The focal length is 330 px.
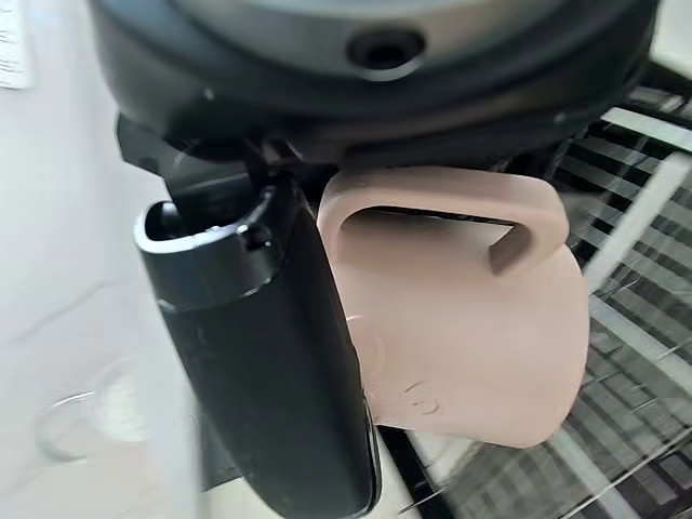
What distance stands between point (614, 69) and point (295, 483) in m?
0.096

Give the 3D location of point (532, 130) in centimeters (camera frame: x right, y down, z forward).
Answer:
(3.1, -2.3, 5.3)

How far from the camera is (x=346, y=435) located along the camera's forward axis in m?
0.070

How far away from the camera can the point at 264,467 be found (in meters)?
0.070

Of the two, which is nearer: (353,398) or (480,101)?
(480,101)

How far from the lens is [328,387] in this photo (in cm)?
6.4

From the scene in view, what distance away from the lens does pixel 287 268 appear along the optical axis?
54 millimetres

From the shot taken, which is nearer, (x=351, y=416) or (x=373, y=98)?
(x=373, y=98)

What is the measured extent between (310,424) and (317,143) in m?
0.053

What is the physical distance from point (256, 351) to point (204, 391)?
0.015 meters

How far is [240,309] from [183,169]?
0.025m

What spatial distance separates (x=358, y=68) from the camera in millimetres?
46

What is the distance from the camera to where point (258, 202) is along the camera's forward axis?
5.2 cm

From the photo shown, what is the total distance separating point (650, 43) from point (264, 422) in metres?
0.092

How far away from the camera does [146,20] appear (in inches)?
1.61

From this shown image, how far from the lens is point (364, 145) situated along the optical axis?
55mm

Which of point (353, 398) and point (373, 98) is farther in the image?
point (353, 398)

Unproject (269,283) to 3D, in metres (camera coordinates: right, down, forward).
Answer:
(-0.012, 0.002, 0.053)

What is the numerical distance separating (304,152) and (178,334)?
0.126 ft

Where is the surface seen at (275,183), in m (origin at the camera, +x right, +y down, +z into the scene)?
(-0.012, -0.015, 0.056)

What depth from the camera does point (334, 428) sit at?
6.8 cm
